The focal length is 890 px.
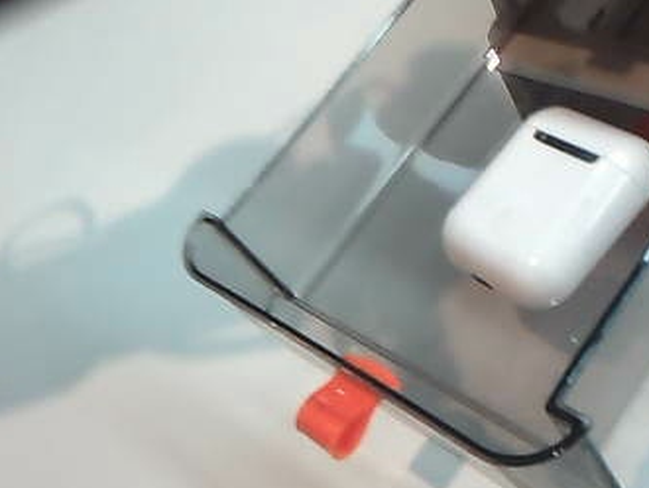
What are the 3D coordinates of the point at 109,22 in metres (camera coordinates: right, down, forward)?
(-0.128, -0.133, 0.561)

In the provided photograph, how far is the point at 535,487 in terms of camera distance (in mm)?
182

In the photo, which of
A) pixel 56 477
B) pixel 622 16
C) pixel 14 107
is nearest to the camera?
pixel 622 16

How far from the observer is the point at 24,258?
1.487ft

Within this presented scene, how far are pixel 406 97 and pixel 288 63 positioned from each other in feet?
0.594

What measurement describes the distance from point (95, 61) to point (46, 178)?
0.287 ft

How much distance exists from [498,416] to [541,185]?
89mm

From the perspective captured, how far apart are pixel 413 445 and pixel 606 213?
0.369 feet

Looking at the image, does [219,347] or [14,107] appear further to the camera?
[14,107]

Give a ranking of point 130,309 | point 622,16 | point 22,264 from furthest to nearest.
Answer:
1. point 22,264
2. point 130,309
3. point 622,16

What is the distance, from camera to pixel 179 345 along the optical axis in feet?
1.211

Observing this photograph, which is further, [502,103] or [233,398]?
[233,398]

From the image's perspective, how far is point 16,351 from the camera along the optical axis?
16.30 inches

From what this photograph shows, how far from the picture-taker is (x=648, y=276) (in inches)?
7.05

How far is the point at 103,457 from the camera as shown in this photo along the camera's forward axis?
1.157 feet

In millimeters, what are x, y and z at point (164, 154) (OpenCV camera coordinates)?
(-78, -44, 453)

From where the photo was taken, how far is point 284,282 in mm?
274

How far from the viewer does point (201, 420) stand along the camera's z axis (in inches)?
13.41

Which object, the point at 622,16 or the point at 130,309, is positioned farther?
the point at 130,309

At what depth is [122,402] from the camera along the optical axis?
0.366 meters

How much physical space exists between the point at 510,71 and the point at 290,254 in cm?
9.8

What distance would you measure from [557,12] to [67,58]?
0.352 metres

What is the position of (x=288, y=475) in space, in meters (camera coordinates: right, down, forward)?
(-0.012, 0.079, 0.308)
